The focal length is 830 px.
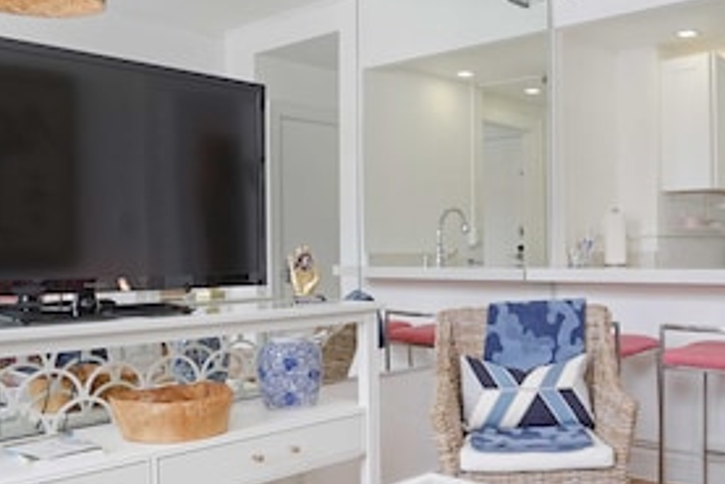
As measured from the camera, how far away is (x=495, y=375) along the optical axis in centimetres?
278

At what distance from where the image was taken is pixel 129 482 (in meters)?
2.04

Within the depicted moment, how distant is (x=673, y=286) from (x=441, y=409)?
1482mm

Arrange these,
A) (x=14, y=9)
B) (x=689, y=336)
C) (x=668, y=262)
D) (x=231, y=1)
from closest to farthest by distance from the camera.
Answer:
(x=14, y=9)
(x=231, y=1)
(x=689, y=336)
(x=668, y=262)

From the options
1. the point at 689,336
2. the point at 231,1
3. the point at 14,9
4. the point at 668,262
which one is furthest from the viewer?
the point at 668,262

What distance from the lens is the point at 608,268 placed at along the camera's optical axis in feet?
13.2

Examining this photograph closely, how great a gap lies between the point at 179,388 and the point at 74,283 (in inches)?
14.8

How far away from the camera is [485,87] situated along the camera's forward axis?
3.86 meters

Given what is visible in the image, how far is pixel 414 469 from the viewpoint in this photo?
3.06 meters

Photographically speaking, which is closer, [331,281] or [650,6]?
[331,281]

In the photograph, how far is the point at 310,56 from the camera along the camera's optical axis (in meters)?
2.87

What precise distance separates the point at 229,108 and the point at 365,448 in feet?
3.54

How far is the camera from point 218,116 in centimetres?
247

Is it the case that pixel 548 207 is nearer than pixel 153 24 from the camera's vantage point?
No

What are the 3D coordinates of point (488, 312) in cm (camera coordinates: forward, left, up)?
(289, -45, -25)

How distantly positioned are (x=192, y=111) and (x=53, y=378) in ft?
2.56

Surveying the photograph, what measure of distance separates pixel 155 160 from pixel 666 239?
10.3ft

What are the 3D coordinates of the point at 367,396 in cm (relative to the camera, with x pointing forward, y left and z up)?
(256, -3, -47)

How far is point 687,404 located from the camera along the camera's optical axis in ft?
11.4

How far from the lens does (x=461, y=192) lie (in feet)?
12.1

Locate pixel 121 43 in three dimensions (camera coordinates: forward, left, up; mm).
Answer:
(2299, 598, 511)

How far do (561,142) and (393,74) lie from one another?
117cm

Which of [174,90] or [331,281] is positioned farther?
[331,281]
